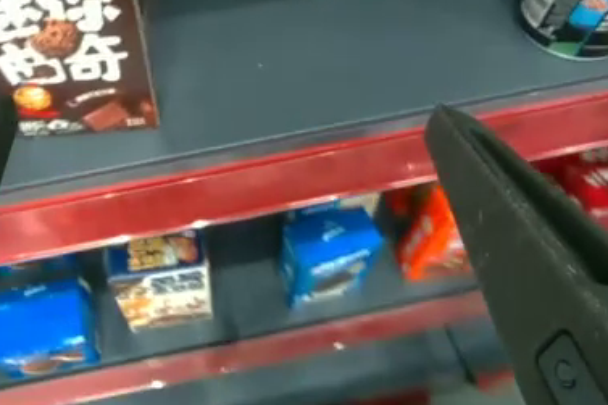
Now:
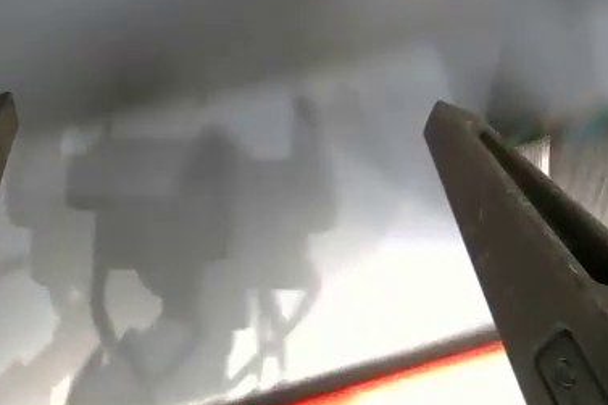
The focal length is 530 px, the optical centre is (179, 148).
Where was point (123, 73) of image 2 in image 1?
out of view
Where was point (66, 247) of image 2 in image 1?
[337, 30]
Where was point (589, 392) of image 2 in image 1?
on the gripper
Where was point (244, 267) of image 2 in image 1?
[446, 40]
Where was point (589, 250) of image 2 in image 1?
on the gripper
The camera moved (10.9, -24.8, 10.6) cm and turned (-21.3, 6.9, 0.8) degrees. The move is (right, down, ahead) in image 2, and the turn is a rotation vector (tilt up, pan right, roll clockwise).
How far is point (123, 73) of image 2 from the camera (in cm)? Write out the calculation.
In image 1: out of view, so can't triangulate
Estimated depth ≈ 23.0 cm
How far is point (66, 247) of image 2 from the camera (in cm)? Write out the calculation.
In image 1: (337, 30)
Lens distortion: small
Corrected for the turn = (337, 30) rotated by (21.3, -6.9, -0.8) degrees = (286, -202)
Shift in y = -202 − 247 = -449 px
Pixels from centre = -202 − 148 = -350 px
Depth = (focal length × move down − pixels from centre × move ahead) ÷ shift = (530 × (-24.8) − (-350) × 10.6) ÷ (-449) = (-13144 − (-3710)) ÷ (-449) = -9434 ÷ (-449) = 21.0 cm
